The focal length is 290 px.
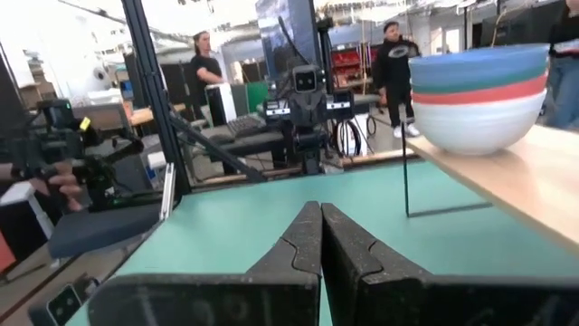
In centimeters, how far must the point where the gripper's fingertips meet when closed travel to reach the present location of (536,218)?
21.5

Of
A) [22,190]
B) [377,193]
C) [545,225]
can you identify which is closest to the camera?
[545,225]

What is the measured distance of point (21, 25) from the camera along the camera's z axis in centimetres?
328.7

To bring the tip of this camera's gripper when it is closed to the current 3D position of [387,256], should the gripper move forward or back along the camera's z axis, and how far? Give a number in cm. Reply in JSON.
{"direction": "back", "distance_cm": 4.5}

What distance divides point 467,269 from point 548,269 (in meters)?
0.096

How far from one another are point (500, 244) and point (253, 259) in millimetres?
385

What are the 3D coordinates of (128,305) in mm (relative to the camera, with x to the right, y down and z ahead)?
(-19, 17, 34)

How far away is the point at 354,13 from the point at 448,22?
128.0 centimetres

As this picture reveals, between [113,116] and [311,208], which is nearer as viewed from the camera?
[311,208]

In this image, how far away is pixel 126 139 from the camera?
0.974 meters

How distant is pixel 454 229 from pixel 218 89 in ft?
6.062

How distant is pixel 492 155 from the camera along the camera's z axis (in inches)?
14.55

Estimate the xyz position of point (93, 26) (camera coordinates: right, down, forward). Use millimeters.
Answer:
(-2722, -1892, 3961)

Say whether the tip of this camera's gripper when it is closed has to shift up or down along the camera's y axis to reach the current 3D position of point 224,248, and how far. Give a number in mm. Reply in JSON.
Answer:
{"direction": "down", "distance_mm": 137}

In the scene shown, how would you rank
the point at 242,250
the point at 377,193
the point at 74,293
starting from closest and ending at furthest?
the point at 74,293
the point at 242,250
the point at 377,193

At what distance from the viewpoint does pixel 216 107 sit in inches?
81.06

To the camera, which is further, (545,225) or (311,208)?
(545,225)

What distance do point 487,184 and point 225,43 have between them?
4.056 metres

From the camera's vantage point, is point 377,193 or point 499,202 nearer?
point 499,202

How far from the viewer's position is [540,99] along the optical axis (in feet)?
1.074

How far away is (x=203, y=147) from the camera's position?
2.730ft

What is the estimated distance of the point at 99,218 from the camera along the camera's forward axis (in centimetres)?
165.8

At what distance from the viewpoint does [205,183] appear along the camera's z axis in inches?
36.06

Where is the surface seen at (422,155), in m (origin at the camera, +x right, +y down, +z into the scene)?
(0.200, -0.014, 0.440)

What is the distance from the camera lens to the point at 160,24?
3821mm

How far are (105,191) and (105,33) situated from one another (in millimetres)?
4306

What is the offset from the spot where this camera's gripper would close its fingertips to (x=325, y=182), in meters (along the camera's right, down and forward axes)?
(0.080, 0.030, 0.672)
